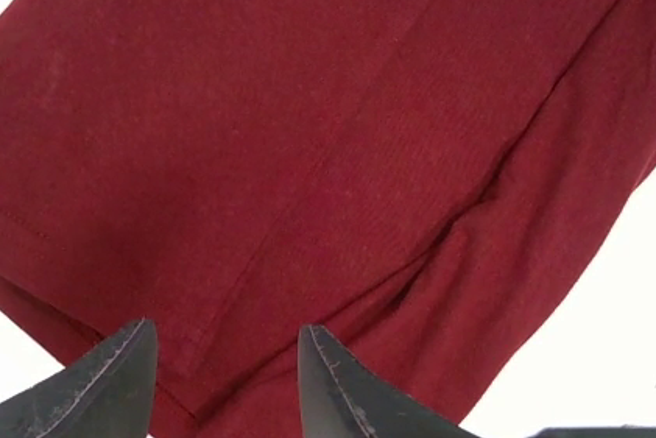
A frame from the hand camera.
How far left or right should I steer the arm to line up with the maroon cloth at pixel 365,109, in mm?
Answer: right 54
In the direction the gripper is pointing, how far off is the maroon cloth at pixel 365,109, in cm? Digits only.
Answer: 13.2
